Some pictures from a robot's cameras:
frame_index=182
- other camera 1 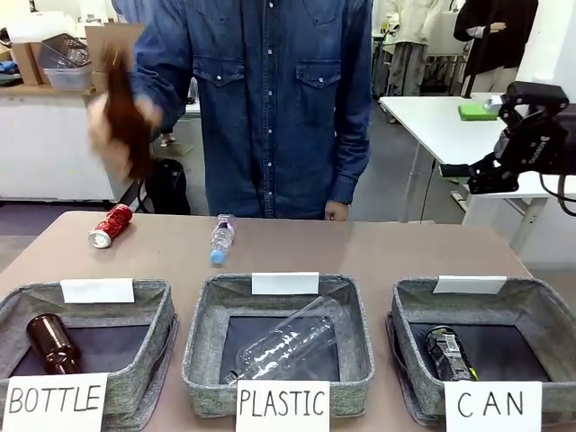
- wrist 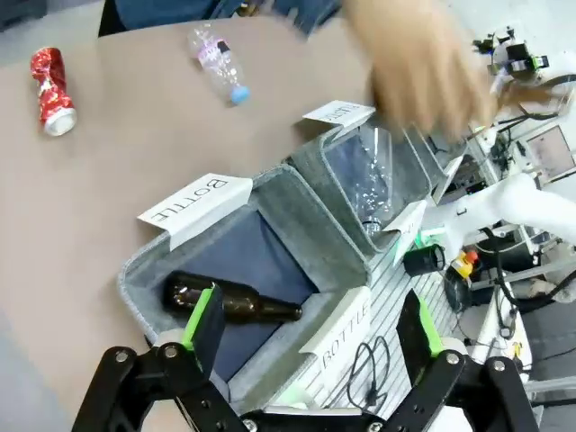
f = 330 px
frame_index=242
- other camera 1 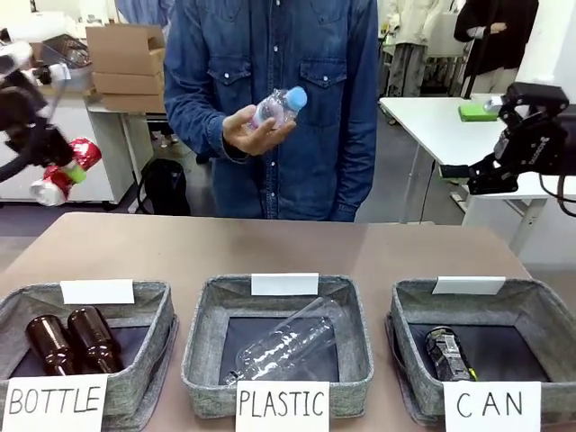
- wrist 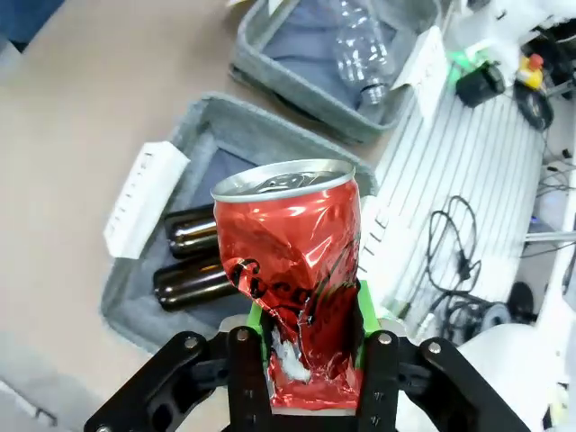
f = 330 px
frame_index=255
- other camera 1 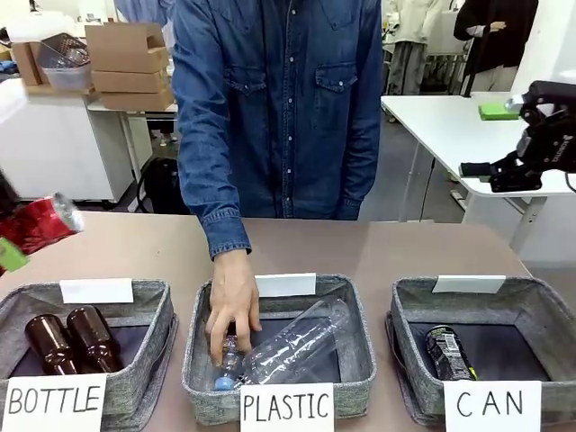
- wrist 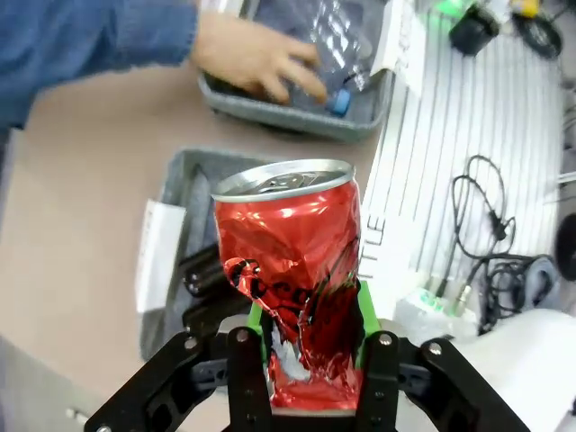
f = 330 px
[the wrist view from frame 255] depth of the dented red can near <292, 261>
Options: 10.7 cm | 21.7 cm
10.7 cm
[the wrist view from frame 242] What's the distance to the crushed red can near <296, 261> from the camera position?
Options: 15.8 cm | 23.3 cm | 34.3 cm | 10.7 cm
10.7 cm
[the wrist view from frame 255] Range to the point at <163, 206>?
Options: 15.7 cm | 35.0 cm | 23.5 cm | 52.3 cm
35.0 cm
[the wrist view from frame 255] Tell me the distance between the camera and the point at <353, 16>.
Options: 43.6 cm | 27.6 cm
43.6 cm
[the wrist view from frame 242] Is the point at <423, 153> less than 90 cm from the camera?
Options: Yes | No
Yes
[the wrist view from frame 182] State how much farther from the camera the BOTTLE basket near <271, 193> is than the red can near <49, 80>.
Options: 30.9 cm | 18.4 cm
18.4 cm
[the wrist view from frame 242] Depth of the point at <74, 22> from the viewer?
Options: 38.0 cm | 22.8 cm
38.0 cm
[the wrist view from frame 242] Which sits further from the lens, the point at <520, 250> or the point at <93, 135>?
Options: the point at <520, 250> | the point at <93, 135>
the point at <520, 250>
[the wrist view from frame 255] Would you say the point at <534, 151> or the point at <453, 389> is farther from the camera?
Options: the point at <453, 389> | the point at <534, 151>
the point at <534, 151>
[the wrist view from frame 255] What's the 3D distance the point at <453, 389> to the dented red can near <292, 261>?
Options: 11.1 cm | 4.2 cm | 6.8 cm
6.8 cm
